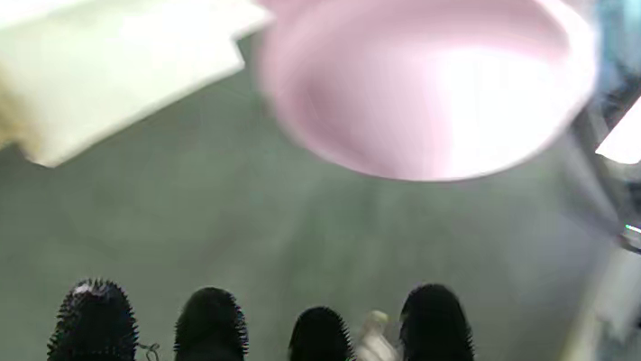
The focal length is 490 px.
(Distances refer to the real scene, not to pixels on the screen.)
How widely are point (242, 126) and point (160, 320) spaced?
11.49 inches

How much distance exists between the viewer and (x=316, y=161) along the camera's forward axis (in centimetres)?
79.0

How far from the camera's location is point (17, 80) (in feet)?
1.80

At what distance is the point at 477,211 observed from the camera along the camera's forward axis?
102.6 cm

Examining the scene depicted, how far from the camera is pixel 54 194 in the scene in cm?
55.5

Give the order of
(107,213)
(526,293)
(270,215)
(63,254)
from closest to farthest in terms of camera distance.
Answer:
(63,254) < (107,213) < (270,215) < (526,293)

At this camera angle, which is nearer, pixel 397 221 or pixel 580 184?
pixel 397 221

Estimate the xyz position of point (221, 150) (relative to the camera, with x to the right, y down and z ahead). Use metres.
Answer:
(-0.139, -0.041, 0.698)

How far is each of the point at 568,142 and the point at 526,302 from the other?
0.55 meters

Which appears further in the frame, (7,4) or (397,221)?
(397,221)

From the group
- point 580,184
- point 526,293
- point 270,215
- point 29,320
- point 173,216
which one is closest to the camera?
point 29,320

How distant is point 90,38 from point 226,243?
0.30m

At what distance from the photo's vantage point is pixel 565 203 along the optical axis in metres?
1.29

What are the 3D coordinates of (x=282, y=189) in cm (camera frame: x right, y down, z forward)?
(-5.7, 1.6, 74.4)

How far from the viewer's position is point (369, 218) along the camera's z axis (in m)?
0.83

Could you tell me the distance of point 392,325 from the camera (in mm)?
798

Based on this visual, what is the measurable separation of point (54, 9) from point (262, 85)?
287 millimetres

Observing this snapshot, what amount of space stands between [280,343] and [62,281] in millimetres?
298

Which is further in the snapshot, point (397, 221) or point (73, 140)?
point (397, 221)

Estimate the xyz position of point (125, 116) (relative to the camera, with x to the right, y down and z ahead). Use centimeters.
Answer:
(-24.3, -7.8, 62.2)

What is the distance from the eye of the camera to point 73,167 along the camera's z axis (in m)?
0.58

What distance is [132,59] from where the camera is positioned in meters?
0.63

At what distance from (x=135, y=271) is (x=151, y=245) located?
3.7cm
